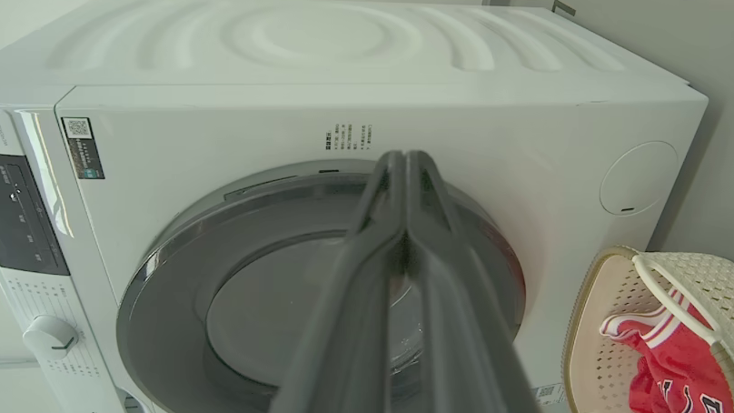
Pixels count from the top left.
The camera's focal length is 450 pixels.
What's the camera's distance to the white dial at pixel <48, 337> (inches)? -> Somewhere near 19.5in.
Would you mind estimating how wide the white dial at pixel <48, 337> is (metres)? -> Approximately 0.052m.
